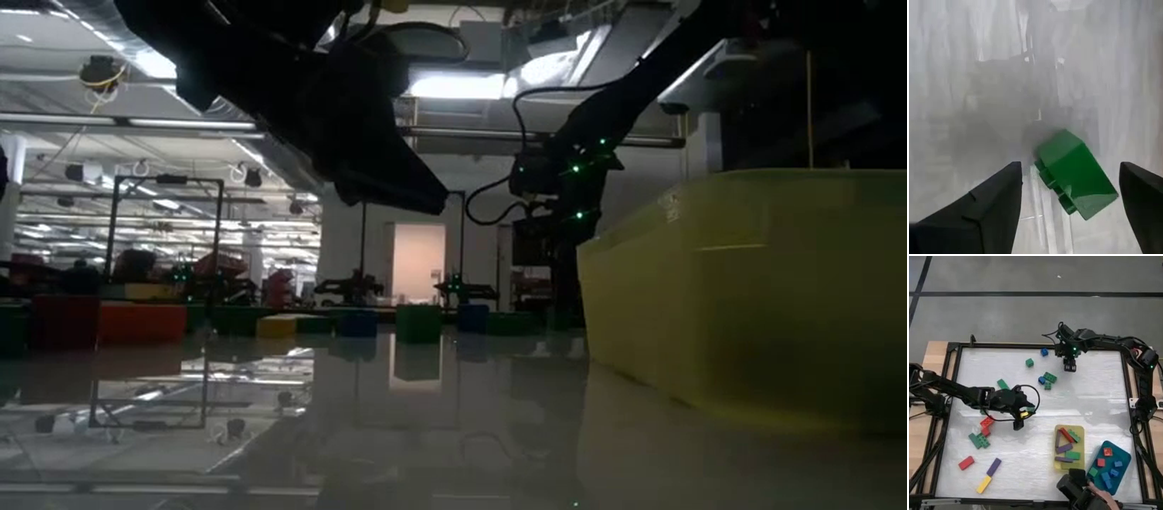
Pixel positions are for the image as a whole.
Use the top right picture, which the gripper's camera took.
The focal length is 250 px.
the green block seen at (x=1074, y=174) lateral displacement (inches) = right 0.1
the green block seen at (x=1074, y=174) z-depth (inches) = 4.3
